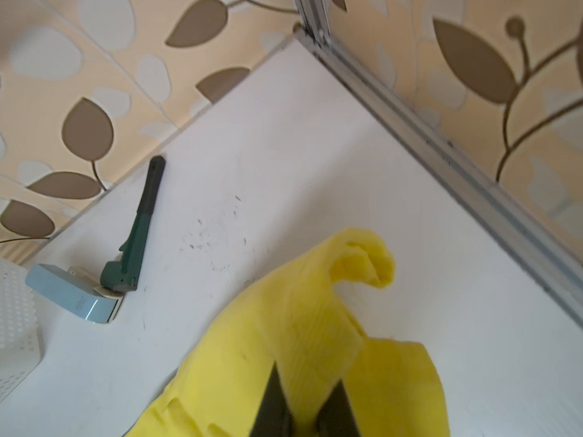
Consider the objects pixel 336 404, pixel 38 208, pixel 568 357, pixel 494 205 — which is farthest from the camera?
pixel 38 208

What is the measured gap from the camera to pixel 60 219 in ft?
1.72

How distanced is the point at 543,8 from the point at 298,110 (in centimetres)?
29.4

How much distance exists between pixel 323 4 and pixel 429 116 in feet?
0.86

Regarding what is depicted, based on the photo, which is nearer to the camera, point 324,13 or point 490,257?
point 490,257

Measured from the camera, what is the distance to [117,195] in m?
0.52

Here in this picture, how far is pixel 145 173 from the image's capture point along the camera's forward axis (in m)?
0.51

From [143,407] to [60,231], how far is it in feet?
1.28

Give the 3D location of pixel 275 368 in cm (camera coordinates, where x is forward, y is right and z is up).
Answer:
(7.1, -0.4, -3.7)

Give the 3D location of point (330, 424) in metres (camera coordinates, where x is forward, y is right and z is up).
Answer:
(0.066, 0.010, -0.048)

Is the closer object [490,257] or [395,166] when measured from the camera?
[490,257]

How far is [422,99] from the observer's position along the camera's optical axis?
366mm

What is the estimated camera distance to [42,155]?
0.44 m

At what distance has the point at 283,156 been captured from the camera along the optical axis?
15.93 inches

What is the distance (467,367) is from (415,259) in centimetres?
10.4

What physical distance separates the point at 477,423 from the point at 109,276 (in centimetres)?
49.5

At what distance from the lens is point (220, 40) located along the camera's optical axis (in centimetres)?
45.0

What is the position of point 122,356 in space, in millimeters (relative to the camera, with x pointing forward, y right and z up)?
(389, -245, -187)

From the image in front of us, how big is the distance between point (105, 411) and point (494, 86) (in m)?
0.60

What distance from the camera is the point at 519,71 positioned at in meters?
0.23

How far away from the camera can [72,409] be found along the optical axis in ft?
1.28

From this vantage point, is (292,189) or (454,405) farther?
(292,189)

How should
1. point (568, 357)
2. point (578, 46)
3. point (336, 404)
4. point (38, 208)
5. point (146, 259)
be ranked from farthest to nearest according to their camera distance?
point (38, 208)
point (146, 259)
point (568, 357)
point (578, 46)
point (336, 404)
